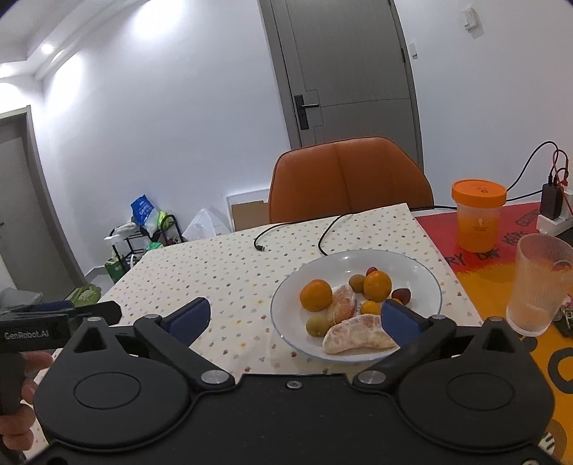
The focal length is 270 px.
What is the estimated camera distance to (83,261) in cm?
219.9

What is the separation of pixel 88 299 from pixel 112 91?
1.845 m

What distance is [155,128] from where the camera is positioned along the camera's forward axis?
1.676 metres

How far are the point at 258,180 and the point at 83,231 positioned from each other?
196.9cm

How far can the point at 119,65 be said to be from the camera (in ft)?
4.727

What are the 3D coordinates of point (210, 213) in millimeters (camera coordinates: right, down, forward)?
(-594, -167, 1820)

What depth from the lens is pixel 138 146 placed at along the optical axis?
173.7cm

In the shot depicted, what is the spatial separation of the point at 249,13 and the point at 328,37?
0.572 m

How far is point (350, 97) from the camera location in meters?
1.519

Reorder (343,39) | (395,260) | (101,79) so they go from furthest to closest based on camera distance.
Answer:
1. (101,79)
2. (343,39)
3. (395,260)

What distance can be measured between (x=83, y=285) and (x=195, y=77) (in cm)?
232.5

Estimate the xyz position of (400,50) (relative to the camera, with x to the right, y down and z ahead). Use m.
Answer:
(0.695, -1.220, 1.339)

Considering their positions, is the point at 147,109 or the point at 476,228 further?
the point at 147,109

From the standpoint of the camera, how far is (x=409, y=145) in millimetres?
1610

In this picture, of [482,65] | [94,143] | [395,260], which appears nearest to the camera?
[395,260]

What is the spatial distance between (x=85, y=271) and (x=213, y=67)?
7.877 feet

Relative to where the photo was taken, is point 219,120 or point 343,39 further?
point 219,120

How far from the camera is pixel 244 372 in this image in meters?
0.273

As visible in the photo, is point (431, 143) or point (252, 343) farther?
point (431, 143)

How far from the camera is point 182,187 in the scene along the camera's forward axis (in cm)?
186.3

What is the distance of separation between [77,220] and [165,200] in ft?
3.998

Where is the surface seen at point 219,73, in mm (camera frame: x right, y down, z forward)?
(-505, -1099, 1502)

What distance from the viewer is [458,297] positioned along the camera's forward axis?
11.62 inches
